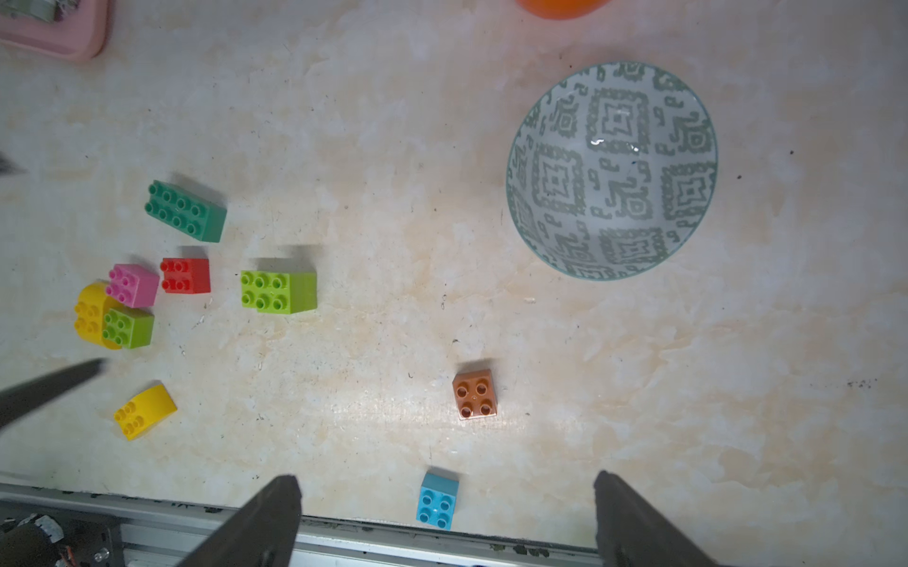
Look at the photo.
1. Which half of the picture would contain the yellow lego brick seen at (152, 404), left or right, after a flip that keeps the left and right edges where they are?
left
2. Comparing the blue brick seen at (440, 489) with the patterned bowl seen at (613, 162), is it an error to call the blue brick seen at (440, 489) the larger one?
yes
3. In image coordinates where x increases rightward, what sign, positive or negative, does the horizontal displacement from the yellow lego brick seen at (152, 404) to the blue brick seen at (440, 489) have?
positive
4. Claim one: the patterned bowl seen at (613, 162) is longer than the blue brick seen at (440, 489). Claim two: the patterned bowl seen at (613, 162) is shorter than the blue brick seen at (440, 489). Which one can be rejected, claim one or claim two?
claim two
